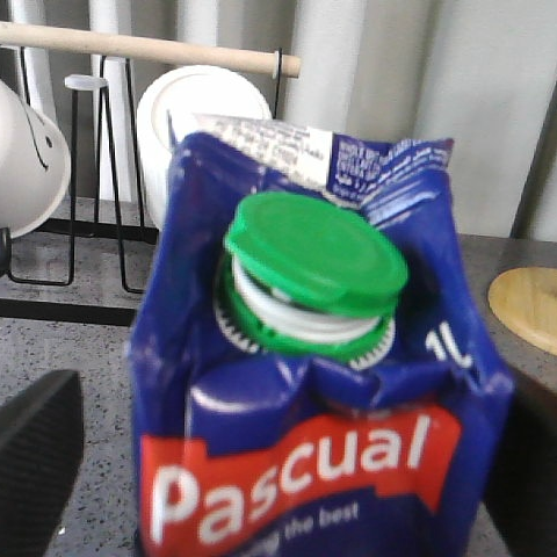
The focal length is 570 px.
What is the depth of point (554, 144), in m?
0.548
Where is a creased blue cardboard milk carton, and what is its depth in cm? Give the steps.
Position in the image: (315, 407)
Edge pixels: (131, 337), (489, 337)
Apparent size = 489 - 131 = 358 px
True size ≈ 4.8 cm
Depth = focal length * true size / apparent size = 570 * 4.8 / 358 = 7.6 cm
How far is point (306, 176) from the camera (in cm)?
9.9
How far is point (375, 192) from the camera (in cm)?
10.0
